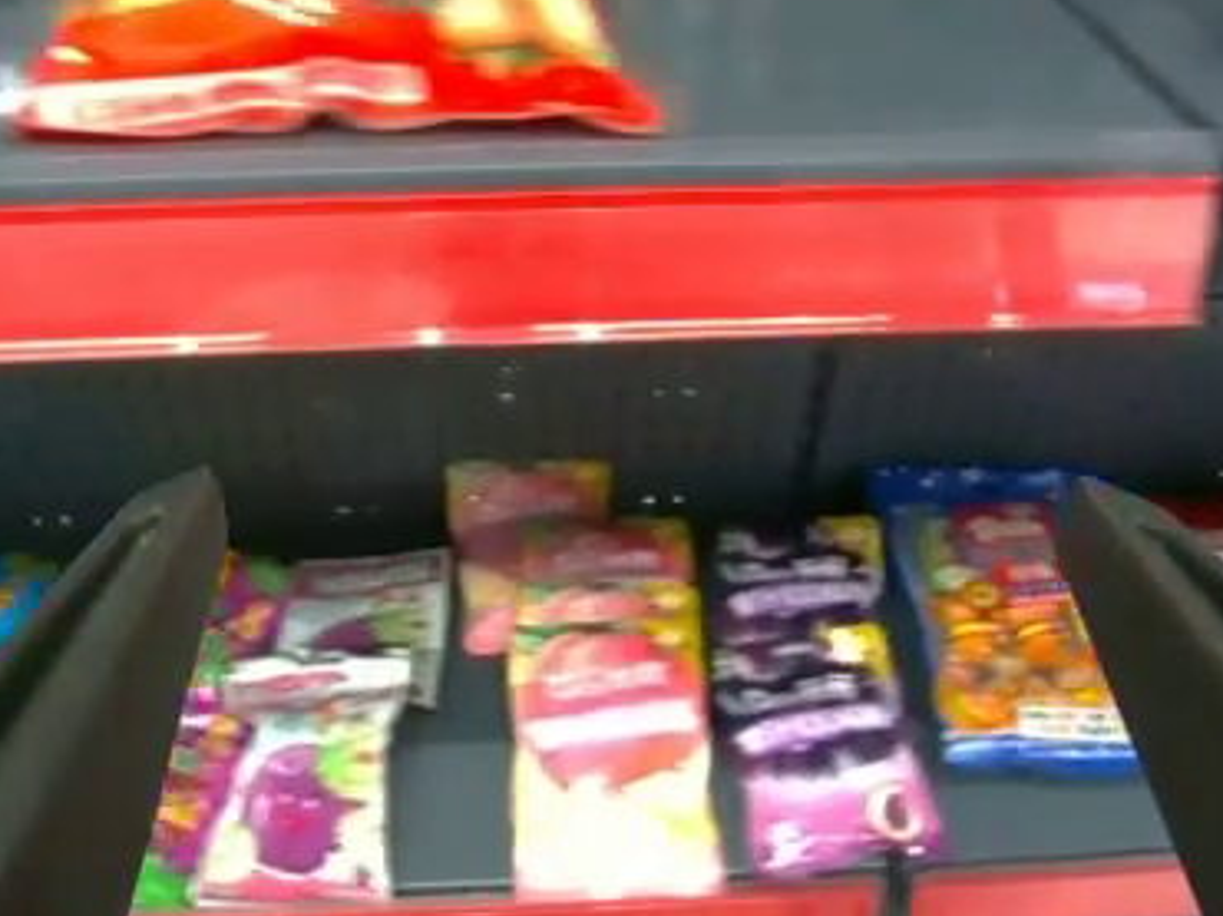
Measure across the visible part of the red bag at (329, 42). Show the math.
Physical size ≈ 15.4 cm
Edge pixels: (51, 42), (606, 42)
Apparent size = 606 - 51 = 555 px
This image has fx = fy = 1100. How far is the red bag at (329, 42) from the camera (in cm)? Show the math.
Distance = focal length · physical size / apparent size = 1100 · 15.4 / 555 = 30.5 cm
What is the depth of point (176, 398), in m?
0.699
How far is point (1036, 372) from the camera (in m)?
0.720
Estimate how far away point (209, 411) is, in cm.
70.5
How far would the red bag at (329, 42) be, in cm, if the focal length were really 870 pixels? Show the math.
Distance = focal length · physical size / apparent size = 870 · 15.4 / 555 = 24.1 cm
